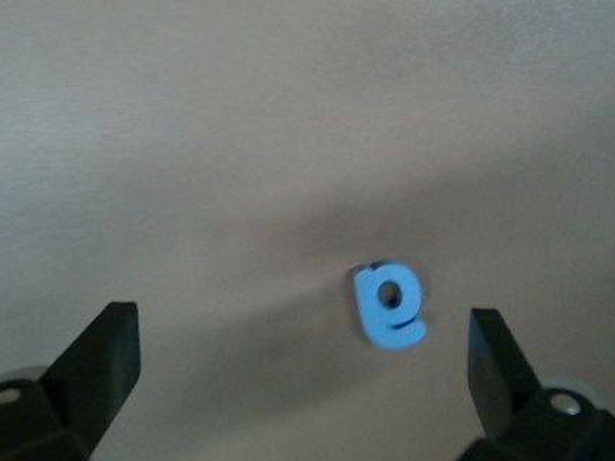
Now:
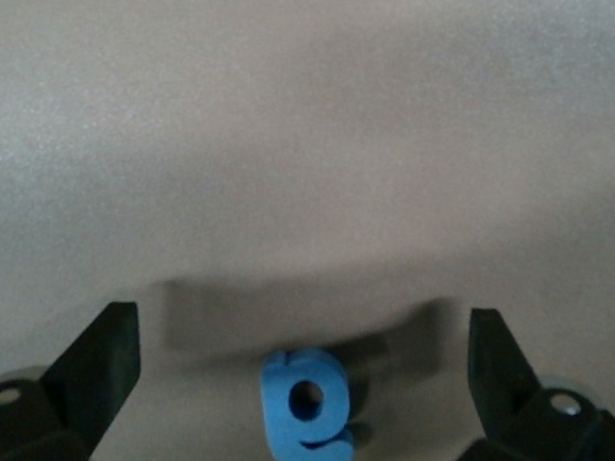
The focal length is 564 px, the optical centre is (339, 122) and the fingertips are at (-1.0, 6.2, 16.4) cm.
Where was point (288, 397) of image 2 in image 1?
[376, 294]
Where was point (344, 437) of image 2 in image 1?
[419, 319]
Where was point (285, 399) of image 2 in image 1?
[374, 295]
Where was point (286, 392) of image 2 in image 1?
[374, 290]
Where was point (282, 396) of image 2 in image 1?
[372, 293]
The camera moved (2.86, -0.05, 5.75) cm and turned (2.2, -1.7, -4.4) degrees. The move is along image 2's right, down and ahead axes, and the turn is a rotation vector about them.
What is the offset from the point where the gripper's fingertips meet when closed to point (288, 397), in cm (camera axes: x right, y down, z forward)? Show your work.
Same point in image 1: (376, 294)
Lens distortion: small
Corrected for the turn = (376, 294) rotated by (-2.2, 1.7, 4.4) degrees = (379, 321)
Parallax in x = 379 - 288 = 91 px
Pixels from centre = 379 - 339 = 40 px
Depth = (focal length · move right - pixels from centre · move ahead) / parallax = (564 · 2.86 - 40 · 5.75) / 91 = (1613.04 - 230) / 91 = 1383.04 / 91 = 15.2 cm
Right of the camera = (x - centre x) · depth / focal length = (288 - 339) · 15.2 / 564 = -1.4 cm
Down from the camera = (y - centre y) · depth / focal length = (397 - 122) · 15.2 / 564 = 7.4 cm
From the fingertips = (right, down, depth) - fingertips = (-1.4, 7.4, 15.2) - (-1.0, 6.2, 16.4) = (-0.4, 1.2, -1.2) cm
Between the fingers? maybe
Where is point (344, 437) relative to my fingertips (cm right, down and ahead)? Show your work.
Same point in image 1: (419, 319)
Lens distortion: small
Corrected for the turn = (419, 319) rotated by (-2.2, 1.7, 4.4) degrees = (421, 351)
Parallax in y = 351 - 437 = -86 px
Pixels from centre = 351 - 122 = 229 px
Depth = (focal length · move down - pixels from centre · move ahead) / parallax = (564 · (-0.05) - 229 · 5.75) / (-86) = (-28.2 - 1316.75) / (-86) = -1344.95 / (-86) = 15.6 cm
Right of the camera = (x - centre x) · depth / focal length = (344 - 339) · 15.6 / 564 = 0.1 cm
Down from the camera = (y - centre y) · depth / focal length = (437 - 122) · 15.6 / 564 = 8.7 cm
From the fingertips = (right, down, depth) - fingertips = (0.1, 8.7, 15.6) - (-1.0, 6.2, 16.4) = (1.1, 2.5, -0.8) cm
Between the fingers? no
